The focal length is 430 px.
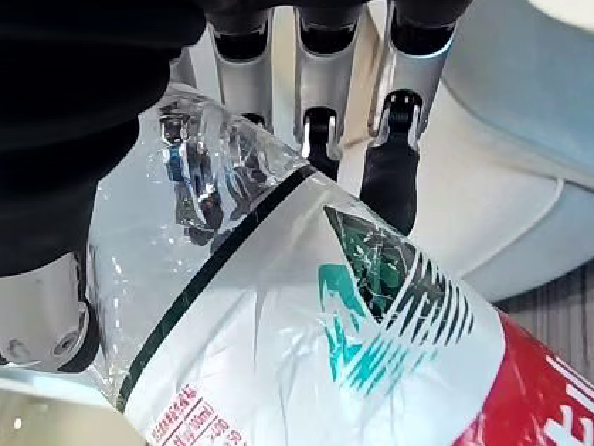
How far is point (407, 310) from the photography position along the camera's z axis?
9.0cm

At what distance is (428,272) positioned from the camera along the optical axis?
0.320 feet

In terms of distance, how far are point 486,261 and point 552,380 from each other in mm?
546

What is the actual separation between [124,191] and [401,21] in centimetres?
8.3

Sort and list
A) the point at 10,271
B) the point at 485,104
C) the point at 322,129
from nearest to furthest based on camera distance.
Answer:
the point at 10,271
the point at 322,129
the point at 485,104

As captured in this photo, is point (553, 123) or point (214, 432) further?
point (553, 123)

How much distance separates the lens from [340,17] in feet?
0.369

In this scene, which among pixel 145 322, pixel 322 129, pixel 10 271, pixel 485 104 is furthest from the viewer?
pixel 485 104

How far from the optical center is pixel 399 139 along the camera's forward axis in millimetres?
152

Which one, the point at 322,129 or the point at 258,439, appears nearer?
the point at 258,439

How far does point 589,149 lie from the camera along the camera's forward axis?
21.90 inches

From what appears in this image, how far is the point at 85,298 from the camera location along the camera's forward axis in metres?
0.088

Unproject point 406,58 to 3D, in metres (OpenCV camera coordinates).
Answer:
(0.032, -0.049, 0.131)

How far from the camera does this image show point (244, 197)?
0.091 metres

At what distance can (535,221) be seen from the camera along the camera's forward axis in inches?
22.21

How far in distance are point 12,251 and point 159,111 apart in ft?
0.159

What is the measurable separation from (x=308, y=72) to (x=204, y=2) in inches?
3.59

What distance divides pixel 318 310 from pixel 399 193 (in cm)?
7.8

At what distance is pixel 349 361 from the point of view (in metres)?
0.085

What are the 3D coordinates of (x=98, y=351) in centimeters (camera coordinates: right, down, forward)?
(-4.5, 2.9, 9.3)

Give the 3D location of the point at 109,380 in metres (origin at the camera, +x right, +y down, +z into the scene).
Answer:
(-0.041, 0.034, 0.090)

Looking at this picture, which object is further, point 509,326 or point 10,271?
point 509,326

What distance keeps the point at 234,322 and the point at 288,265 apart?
0.016m
